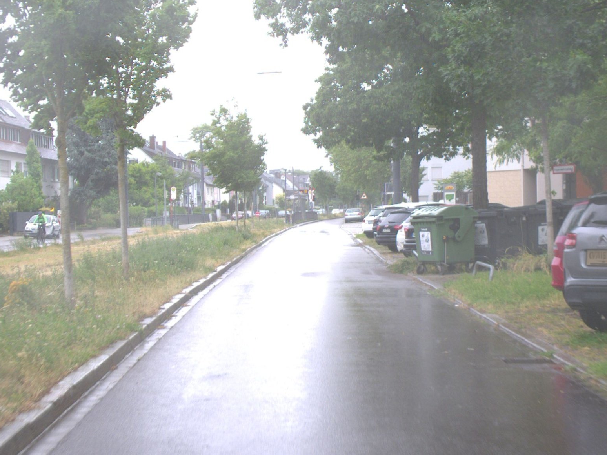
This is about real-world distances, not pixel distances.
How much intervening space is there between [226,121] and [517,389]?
154 feet

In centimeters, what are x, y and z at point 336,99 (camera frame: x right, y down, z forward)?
(141, -542, 5719)

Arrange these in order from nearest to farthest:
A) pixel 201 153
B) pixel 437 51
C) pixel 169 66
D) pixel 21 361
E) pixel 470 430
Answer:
pixel 470 430 → pixel 21 361 → pixel 169 66 → pixel 437 51 → pixel 201 153

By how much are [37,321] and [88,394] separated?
3479mm

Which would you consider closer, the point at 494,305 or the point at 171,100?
the point at 494,305

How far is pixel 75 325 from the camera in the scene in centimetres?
1329

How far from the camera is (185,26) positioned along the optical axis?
863 inches

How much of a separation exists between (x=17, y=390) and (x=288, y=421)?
2.11m

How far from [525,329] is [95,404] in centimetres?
738

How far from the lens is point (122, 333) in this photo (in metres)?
13.9

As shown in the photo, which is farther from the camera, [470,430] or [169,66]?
[169,66]

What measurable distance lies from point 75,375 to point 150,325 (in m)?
4.17

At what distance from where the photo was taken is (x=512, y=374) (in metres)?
12.2

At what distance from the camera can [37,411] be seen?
9107 mm

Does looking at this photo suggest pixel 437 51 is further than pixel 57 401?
Yes

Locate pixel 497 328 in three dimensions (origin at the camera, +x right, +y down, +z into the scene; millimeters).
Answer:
(2344, 1214, 16263)

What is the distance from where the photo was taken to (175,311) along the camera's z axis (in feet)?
58.9

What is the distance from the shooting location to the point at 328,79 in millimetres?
58837

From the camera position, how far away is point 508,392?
10939 mm

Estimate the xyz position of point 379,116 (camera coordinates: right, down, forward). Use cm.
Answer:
(346, -500, 6113)

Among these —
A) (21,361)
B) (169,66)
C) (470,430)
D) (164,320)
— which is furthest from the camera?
(169,66)

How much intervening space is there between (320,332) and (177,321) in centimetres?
263

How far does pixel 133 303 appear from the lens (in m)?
17.8
